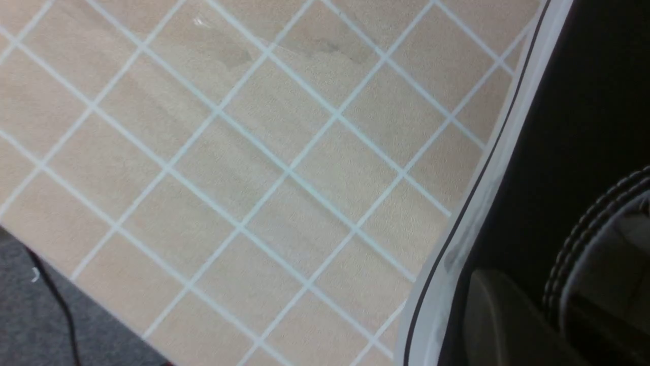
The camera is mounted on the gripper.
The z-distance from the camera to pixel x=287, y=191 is 24 centimetres.
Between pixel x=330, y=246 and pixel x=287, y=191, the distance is 4 centimetres.
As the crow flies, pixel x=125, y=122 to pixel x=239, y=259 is 9 centimetres.
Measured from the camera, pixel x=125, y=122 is 24 centimetres away.
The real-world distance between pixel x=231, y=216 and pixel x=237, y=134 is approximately 4 centimetres.
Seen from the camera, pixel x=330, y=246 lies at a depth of 25 centimetres.
